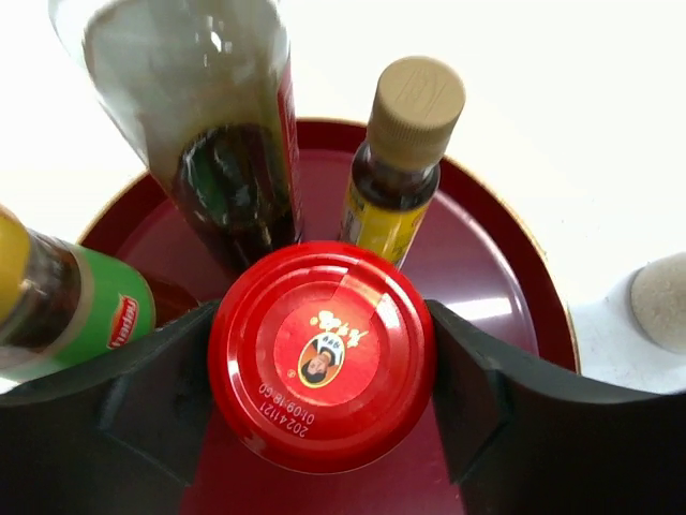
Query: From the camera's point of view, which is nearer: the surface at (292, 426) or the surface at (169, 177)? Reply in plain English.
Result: Looks like the surface at (292, 426).
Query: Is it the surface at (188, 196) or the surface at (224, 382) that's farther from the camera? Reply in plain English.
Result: The surface at (188, 196) is the farther one.
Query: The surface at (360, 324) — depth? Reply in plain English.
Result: The depth is 12.0 centimeters.
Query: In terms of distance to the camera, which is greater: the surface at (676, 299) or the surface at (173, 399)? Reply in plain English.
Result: The surface at (676, 299) lies farther out.
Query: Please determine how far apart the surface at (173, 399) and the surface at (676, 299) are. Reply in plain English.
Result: ~27.4 centimeters
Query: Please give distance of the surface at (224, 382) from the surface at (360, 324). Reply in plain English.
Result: Somewhere around 4.1 centimeters.
